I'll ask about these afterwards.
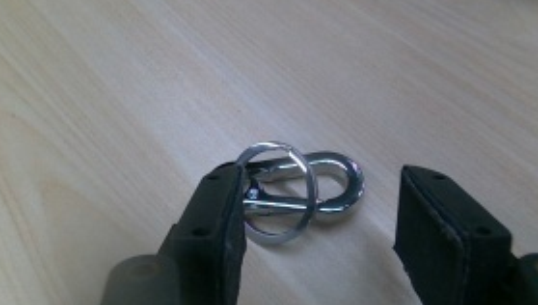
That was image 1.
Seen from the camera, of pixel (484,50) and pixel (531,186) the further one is pixel (484,50).
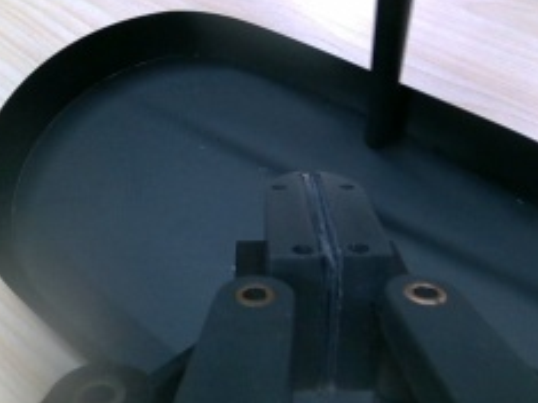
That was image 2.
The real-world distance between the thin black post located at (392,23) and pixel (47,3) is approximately 245 mm.
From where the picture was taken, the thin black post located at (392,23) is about 165 mm away.
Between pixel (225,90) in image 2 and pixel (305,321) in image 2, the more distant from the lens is pixel (225,90) in image 2.
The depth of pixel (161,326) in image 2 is 197 mm.
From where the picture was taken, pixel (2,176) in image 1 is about 145 mm away.
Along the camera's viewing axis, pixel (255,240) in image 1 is 127 mm out.
